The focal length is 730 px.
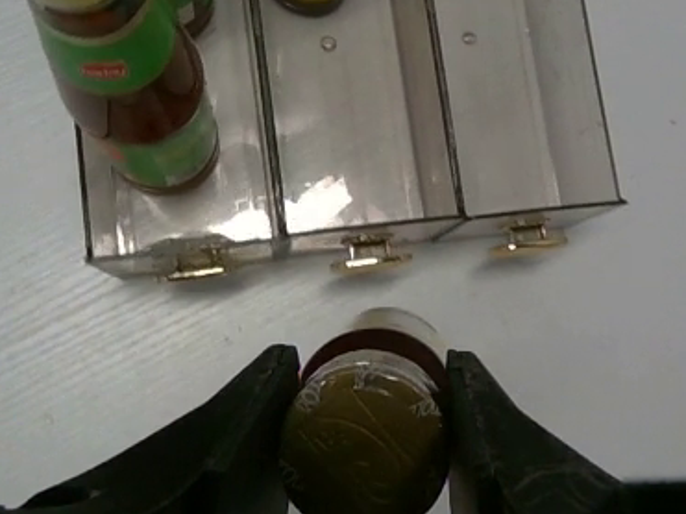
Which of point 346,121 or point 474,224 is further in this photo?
point 346,121

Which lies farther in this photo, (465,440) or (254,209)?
(254,209)

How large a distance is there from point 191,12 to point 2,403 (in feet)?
0.666

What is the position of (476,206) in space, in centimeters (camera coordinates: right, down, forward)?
(7.2, -2.7, 38.8)

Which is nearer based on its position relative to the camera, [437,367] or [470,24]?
[437,367]

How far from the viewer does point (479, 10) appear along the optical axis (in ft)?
1.325

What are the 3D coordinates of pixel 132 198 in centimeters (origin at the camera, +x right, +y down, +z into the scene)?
(-10.2, -2.8, 36.5)

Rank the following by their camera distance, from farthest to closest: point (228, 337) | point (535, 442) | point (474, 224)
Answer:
point (228, 337) > point (474, 224) > point (535, 442)

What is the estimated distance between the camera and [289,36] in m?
0.387

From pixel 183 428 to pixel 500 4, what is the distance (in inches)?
14.34

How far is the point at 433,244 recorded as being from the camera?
1.255ft

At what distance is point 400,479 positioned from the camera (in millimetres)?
115

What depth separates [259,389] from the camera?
11.9 cm

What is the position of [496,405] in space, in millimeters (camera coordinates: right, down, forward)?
(23, 22, 107)

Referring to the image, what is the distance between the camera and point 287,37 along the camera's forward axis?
387 millimetres

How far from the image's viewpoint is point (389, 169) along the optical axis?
0.384 m

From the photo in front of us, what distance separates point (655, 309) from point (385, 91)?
192 millimetres

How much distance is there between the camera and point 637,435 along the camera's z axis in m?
0.382

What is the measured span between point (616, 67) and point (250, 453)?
1.238 ft

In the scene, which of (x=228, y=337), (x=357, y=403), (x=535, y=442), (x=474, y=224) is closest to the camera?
(x=535, y=442)

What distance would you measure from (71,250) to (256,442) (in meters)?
0.279

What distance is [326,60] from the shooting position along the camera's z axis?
388 mm

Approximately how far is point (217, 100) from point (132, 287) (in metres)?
0.103
